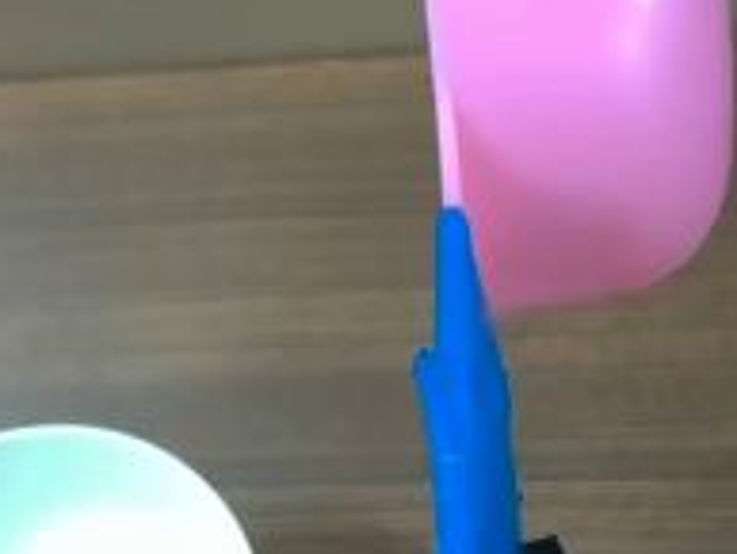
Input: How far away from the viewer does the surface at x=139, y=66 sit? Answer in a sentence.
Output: The distance from the camera to the surface at x=139, y=66 is 66 cm.
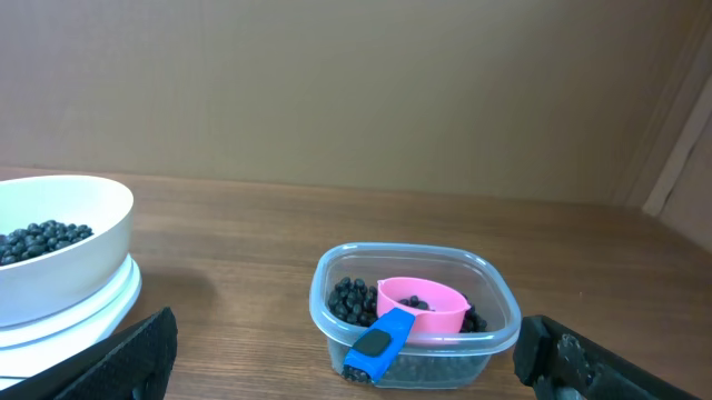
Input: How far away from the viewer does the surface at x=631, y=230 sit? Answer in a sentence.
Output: The distance from the camera to the surface at x=631, y=230 is 57 cm.
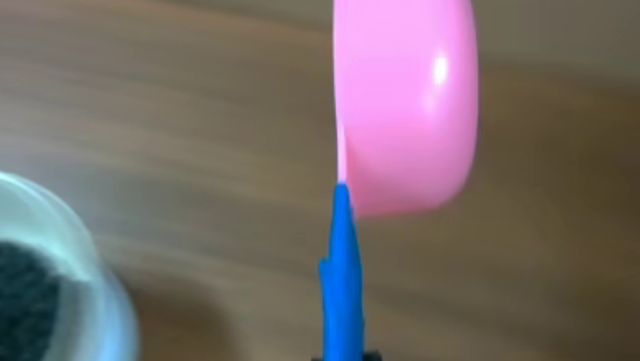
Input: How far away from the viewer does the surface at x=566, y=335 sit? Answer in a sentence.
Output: The distance from the camera to the surface at x=566, y=335 is 36 cm.
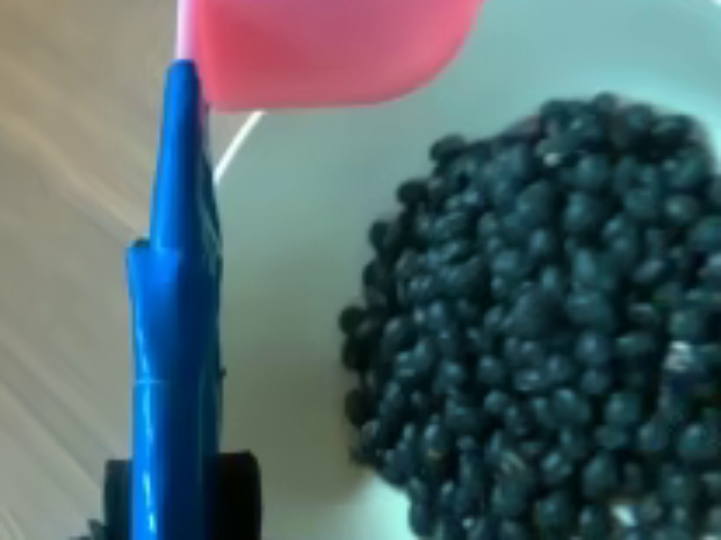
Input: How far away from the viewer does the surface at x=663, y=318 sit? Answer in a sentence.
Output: The distance from the camera to the surface at x=663, y=318 is 28 cm.
